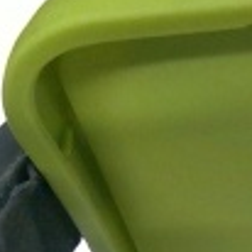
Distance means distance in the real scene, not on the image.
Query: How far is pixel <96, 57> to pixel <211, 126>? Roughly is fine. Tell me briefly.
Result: Best guess: 2 centimetres.
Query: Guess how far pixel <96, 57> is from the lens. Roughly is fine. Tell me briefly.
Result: 7 centimetres from the camera.
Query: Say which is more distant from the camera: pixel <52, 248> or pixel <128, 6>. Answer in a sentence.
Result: Pixel <52, 248> is deeper.
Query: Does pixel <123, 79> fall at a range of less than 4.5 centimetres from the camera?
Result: No
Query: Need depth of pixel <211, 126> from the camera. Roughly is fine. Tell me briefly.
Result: Roughly 7 centimetres from the viewpoint.
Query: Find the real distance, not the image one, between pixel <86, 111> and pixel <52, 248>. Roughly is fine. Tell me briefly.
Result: approx 2 centimetres
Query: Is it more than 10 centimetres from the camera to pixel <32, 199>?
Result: No
